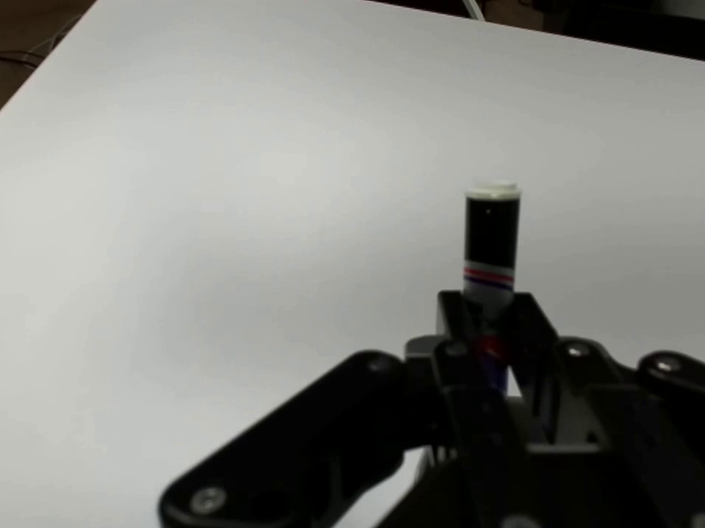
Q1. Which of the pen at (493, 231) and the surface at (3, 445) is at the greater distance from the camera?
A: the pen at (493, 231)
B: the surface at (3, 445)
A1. B

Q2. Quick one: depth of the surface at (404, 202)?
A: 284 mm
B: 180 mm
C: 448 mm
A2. C

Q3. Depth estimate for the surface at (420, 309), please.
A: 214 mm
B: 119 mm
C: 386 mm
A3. C

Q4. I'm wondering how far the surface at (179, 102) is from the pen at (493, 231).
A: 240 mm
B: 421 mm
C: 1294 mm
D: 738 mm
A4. B

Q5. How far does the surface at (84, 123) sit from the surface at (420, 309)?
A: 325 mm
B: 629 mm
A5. A

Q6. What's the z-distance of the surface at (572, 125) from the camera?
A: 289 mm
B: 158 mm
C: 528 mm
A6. C

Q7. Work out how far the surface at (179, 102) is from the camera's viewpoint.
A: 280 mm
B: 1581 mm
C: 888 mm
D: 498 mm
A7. D

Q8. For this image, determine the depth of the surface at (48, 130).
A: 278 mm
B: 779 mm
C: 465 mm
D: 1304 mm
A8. C

